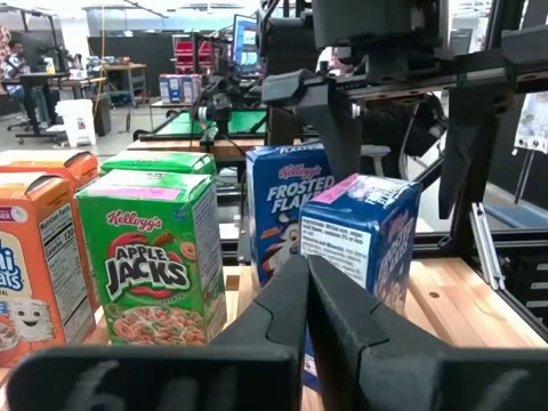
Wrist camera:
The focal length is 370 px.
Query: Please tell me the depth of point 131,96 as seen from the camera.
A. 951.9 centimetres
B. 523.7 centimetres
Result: B. 523.7 centimetres
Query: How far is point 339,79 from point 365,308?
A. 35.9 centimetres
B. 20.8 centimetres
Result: B. 20.8 centimetres
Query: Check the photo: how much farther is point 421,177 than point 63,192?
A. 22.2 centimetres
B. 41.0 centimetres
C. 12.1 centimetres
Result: B. 41.0 centimetres
